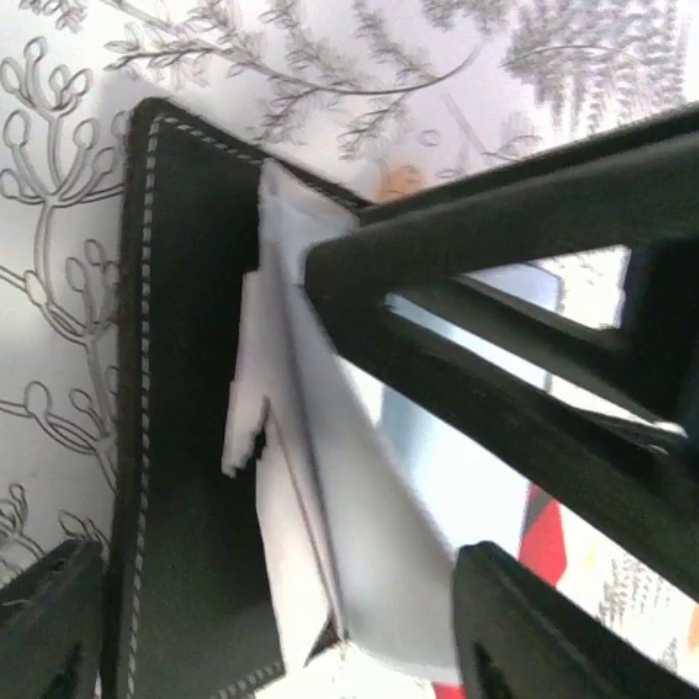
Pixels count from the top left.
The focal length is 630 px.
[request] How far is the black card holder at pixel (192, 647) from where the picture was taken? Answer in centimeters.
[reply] 12
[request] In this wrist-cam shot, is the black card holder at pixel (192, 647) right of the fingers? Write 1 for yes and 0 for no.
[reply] 0
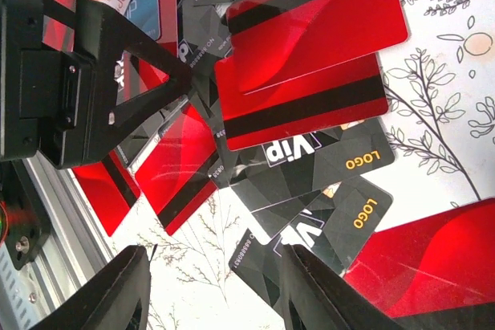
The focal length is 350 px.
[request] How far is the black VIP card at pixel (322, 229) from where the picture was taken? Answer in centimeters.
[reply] 17
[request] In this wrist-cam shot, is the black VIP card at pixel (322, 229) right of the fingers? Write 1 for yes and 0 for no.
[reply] 1
